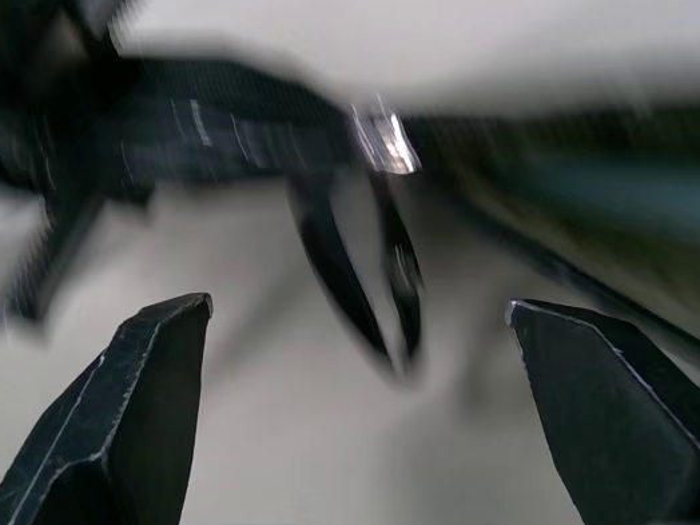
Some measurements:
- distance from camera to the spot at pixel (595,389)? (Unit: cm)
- Maybe 7.7 centimeters.
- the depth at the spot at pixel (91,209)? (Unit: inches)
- The depth is 4.9 inches.
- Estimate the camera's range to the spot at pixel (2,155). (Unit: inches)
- Depth: 4.8 inches.
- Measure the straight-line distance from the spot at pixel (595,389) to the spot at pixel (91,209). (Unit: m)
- Looks like 0.112 meters.
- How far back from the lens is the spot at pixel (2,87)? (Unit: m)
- Roughly 0.115 meters from the viewpoint.
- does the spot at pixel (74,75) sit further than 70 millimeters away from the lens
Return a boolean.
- True
